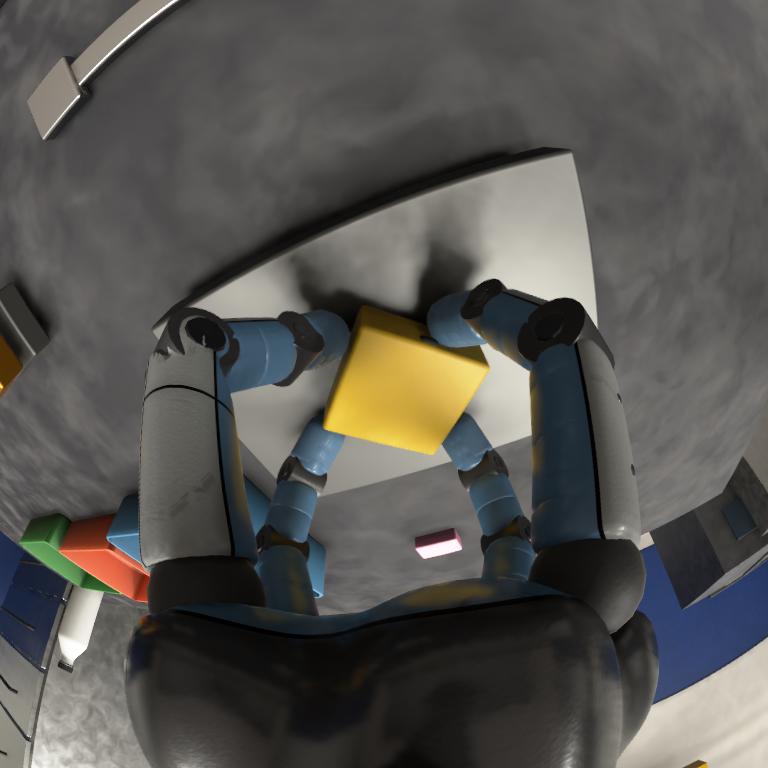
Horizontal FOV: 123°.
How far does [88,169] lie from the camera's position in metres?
0.11

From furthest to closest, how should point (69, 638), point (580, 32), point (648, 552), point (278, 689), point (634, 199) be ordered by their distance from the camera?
point (648, 552) > point (69, 638) > point (634, 199) > point (580, 32) > point (278, 689)

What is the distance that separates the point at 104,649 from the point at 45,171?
1.49m

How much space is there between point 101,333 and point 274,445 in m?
0.13

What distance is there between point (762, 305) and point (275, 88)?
345 millimetres

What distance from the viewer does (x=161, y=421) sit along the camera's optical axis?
0.05 meters

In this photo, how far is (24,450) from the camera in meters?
0.24

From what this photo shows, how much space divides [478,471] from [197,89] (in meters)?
0.20

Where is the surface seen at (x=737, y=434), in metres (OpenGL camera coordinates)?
(0.384, -0.055, -0.249)

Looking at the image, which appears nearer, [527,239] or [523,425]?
[527,239]

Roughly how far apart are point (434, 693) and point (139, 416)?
0.25m

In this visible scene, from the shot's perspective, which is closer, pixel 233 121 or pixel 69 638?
pixel 233 121

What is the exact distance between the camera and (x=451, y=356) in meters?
0.12

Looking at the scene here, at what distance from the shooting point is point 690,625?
6.337ft

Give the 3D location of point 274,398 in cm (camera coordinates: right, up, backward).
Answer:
(-4.9, -0.6, -15.3)

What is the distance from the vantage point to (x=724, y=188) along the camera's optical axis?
116 millimetres

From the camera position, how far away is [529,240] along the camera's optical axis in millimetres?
113

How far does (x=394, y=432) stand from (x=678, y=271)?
0.19 metres

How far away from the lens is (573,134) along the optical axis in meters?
0.11

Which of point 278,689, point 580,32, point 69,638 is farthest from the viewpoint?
point 69,638

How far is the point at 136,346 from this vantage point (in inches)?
6.84

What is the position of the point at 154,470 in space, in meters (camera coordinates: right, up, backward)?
(-0.036, -0.014, -0.047)

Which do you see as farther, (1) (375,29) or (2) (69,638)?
(2) (69,638)
